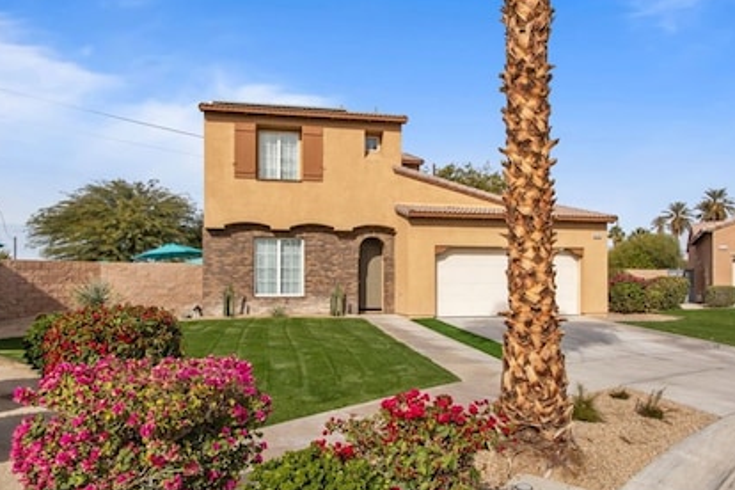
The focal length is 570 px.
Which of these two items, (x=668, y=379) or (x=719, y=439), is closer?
(x=719, y=439)

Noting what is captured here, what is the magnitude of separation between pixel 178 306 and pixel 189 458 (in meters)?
19.3

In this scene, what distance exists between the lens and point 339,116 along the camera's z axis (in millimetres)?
20475

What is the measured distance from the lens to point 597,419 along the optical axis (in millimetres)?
6892

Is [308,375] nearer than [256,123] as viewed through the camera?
Yes

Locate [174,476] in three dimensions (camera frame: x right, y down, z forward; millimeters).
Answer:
(-983, 1187, 2858)

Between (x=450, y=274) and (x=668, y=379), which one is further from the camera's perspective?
(x=450, y=274)

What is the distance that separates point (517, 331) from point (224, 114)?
16411 mm

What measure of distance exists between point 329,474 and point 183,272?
2003 centimetres

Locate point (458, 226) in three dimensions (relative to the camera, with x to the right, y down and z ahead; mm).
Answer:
(3122, -601, 19323)

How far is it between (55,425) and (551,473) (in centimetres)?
425

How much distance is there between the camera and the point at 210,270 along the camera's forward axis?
19.8m

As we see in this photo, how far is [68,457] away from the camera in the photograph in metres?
2.84

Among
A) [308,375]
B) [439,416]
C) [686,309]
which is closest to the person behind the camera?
[439,416]

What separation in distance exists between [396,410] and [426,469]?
51cm

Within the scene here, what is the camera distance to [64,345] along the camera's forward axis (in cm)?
673

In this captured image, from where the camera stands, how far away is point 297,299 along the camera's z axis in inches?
792

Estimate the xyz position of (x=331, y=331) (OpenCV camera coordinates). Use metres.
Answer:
(-1.00, 2.42, 15.76)

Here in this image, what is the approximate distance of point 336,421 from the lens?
3634 millimetres

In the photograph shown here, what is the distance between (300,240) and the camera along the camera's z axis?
20371 millimetres

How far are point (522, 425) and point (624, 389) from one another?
4.03 meters

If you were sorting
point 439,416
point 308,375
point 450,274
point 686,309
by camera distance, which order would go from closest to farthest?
point 439,416 < point 308,375 < point 450,274 < point 686,309

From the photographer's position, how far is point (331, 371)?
10.1m
